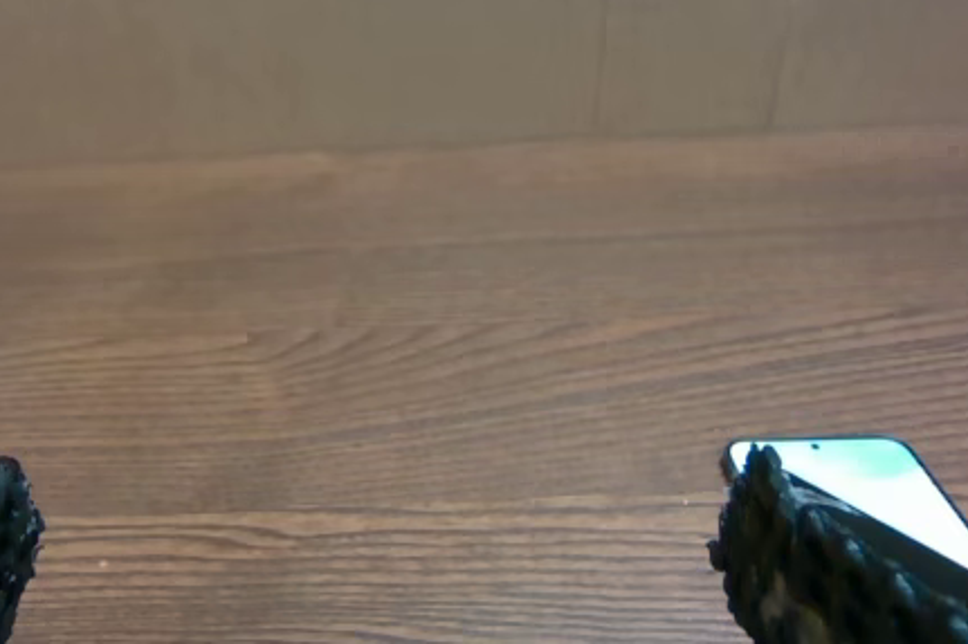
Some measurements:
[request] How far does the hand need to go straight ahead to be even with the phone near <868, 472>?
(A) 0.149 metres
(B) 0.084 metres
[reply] A
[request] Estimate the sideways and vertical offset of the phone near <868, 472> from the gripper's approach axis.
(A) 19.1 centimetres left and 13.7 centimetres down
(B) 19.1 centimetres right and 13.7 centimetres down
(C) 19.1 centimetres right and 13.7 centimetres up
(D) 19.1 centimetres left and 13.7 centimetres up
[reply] B
